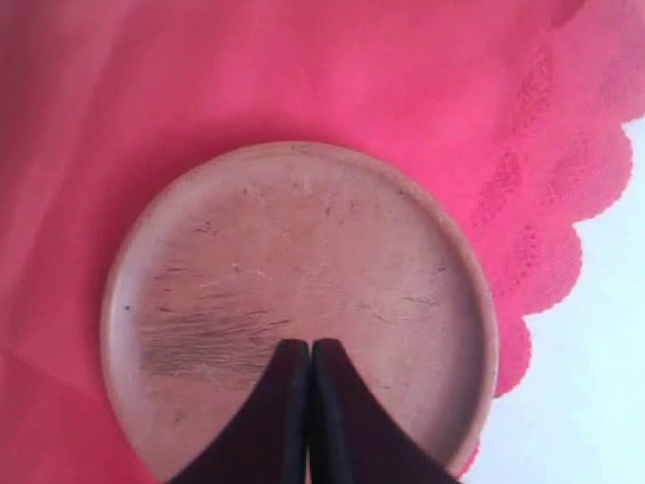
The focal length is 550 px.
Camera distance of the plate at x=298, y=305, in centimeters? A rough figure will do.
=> 21
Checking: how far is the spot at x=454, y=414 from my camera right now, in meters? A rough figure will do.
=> 0.20
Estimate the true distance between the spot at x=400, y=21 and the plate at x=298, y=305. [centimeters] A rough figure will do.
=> 11
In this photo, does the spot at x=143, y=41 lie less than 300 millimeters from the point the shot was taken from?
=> yes
